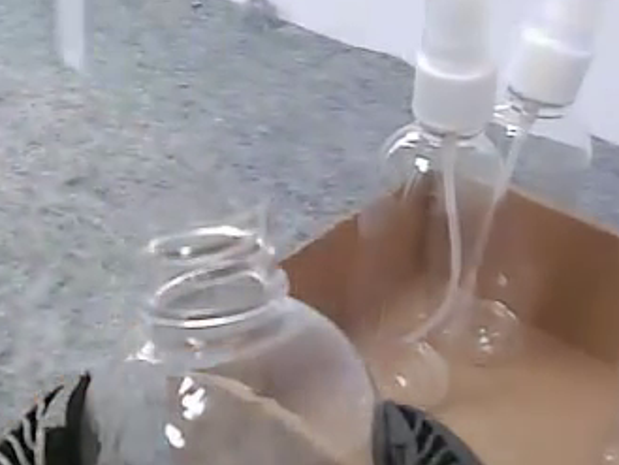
What's the camera's distance to the box at (565, 430), in m?
0.298 meters
What's the camera's distance to the spot at (552, 100), in m?
0.266 meters
What's the camera's distance to the bottle at (230, 447), in m?
0.111 meters
What's the camera's distance to the spot at (569, 93), in m?
0.266 meters
What's the camera's distance to the spot at (236, 401), in m?
0.112 meters
What's the camera's distance to the spot at (420, 332), in m?
0.320 meters
